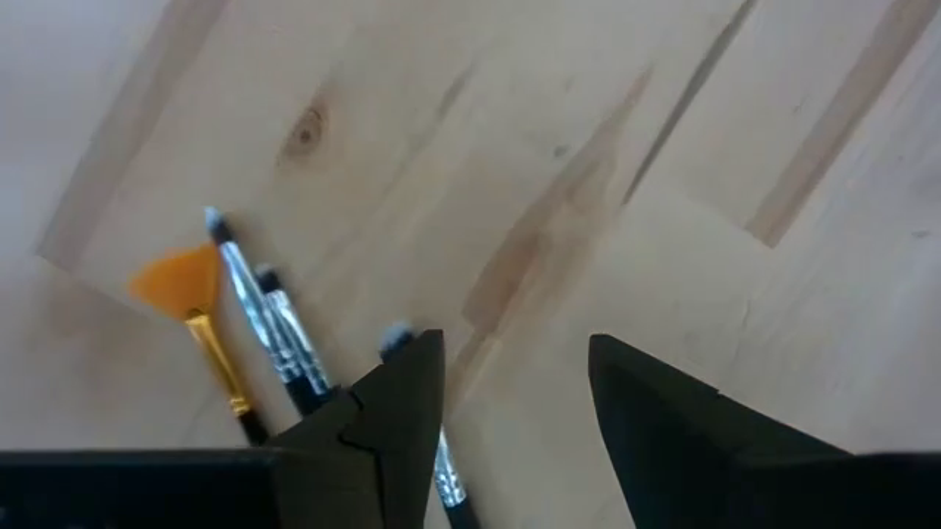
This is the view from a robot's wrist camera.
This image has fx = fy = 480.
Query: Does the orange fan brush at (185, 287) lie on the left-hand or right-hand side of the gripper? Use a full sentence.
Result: From the hand's current position, the orange fan brush at (185, 287) is to the left.
